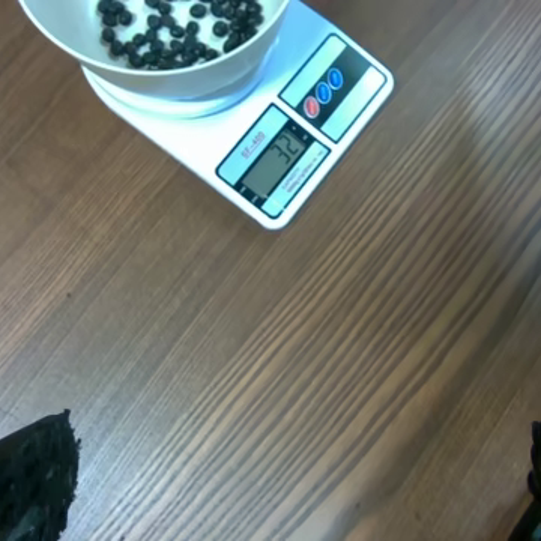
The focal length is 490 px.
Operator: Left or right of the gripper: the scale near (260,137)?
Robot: Left!
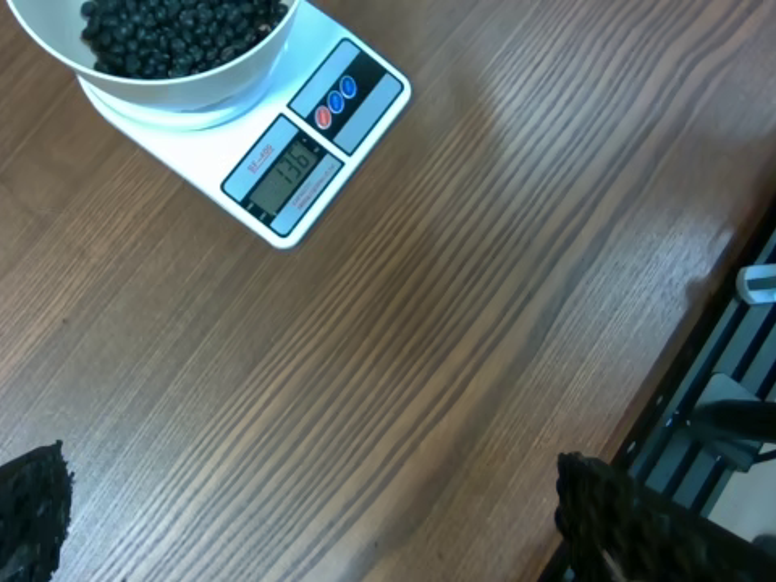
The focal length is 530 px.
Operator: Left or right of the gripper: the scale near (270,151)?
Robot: Left!
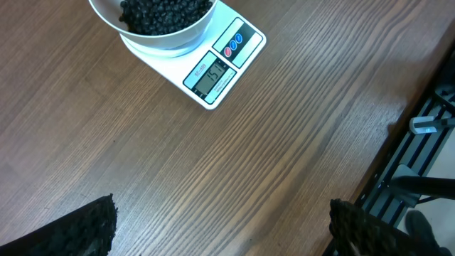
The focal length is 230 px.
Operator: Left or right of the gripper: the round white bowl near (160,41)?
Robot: Left!
